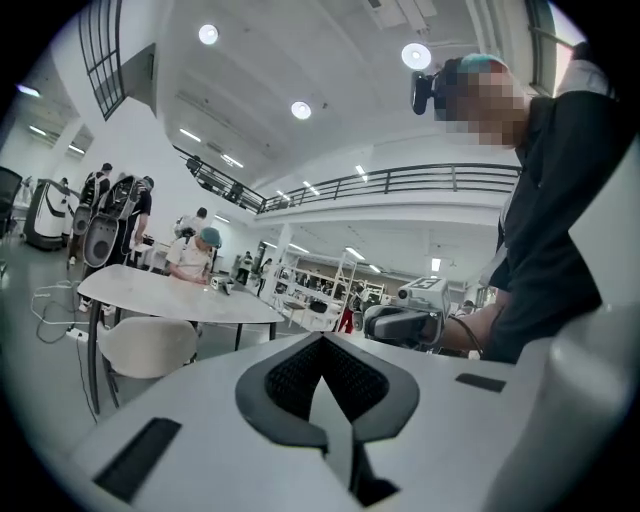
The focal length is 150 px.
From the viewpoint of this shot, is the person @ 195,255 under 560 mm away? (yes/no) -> no
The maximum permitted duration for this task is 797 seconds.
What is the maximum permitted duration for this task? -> 797 seconds
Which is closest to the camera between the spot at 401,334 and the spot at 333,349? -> the spot at 333,349
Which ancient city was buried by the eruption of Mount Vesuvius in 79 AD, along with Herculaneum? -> Pompeii
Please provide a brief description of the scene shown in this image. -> The image shows a bright, white industrial-style workspace in which several people are working among tables and equipment, with a gripper in the foreground and a person wearing a head-mounted device on the right.
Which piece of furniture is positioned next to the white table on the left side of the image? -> A white chair is next to the table.
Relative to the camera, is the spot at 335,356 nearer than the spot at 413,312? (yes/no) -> yes
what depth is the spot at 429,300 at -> 223 mm
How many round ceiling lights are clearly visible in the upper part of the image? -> Three
